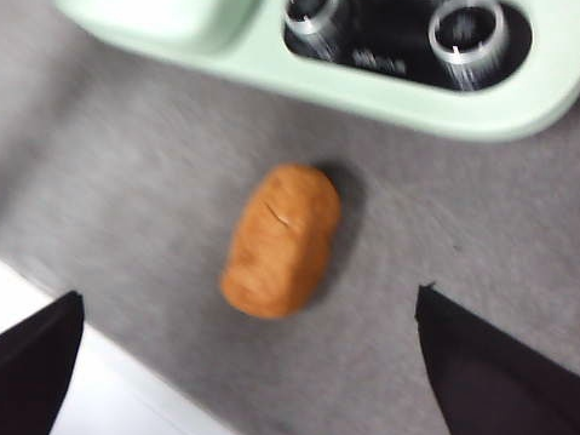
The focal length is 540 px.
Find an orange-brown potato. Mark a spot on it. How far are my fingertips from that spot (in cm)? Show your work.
Where the fingertips would meet: pixel (253, 307), depth ≈ 12.3 cm
Orange-brown potato: pixel (281, 244), depth ≈ 30.2 cm
Forward = object depth - fingertip depth = 30.2 - 12.3 = 17.9 cm
Right of the fingertips ≈ 1.7 cm
Down from the fingertips ≈ 0.8 cm
Straight-line distance = √(forward² + right² + down²) = √(17.9² + 1.7² + 0.8²) = 18.0 cm
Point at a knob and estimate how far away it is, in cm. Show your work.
Pixel: (466, 27)
Edge pixels: (447, 1), (496, 69)
Size in the image = √((496 - 447)² + (69 - 1)²) = 84 px
Physical size ≈ 3.9 cm
Distance from the camera = focal length · physical size / size in the image = 540 · 3.9 / 84 = 25.1 cm
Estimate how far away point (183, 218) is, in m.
0.398
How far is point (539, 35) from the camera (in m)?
0.253
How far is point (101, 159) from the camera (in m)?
0.456
